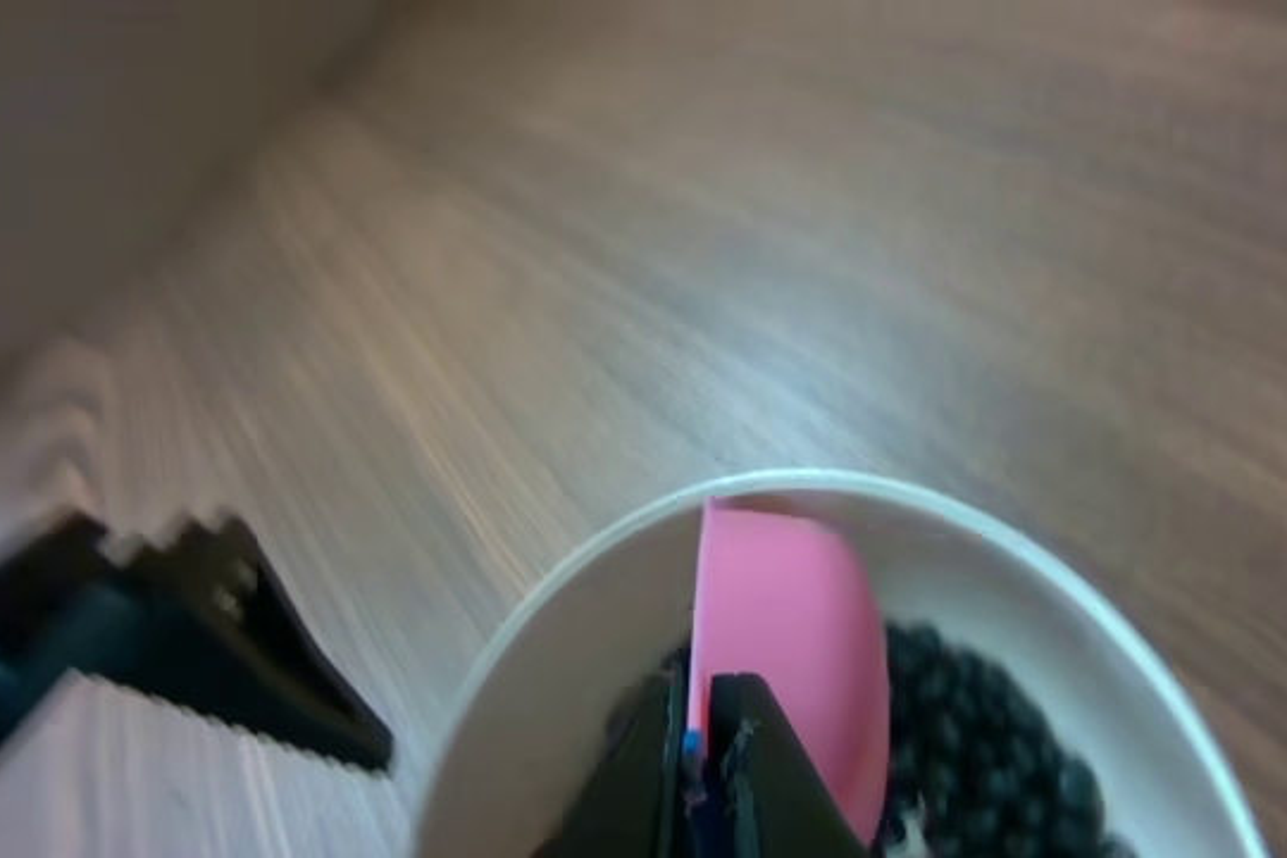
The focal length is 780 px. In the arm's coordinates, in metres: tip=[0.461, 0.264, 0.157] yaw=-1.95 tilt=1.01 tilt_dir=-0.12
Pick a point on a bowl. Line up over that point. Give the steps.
Bowl: pixel (966, 575)
Spot straight below the gripper: (894, 794)
Gap right in the picture ≈ 0.028 m
Gap up in the picture ≈ 0.041 m
Picture right, in the arm's axes = (cos(yaw), sin(yaw)) = (cos(-1.95), sin(-1.95)) = (-0.370, -0.929)
Picture up, in the arm's axes = (-sin(yaw), cos(yaw)) = (0.929, -0.370)
Move = gap right × picture right + gap up × picture up = 0.028 × (-0.370, -0.929) + 0.041 × (0.929, -0.370) = (0.028, -0.041) m
Goal = tip + move = (0.461, 0.264) + (0.028, -0.041) = (0.489, 0.223) m
Length of the move = √(0.028² + (-0.041)²) = 0.050 m
Already lined up (within 0.02 m)? 0.050 ≥ 0.02, so no
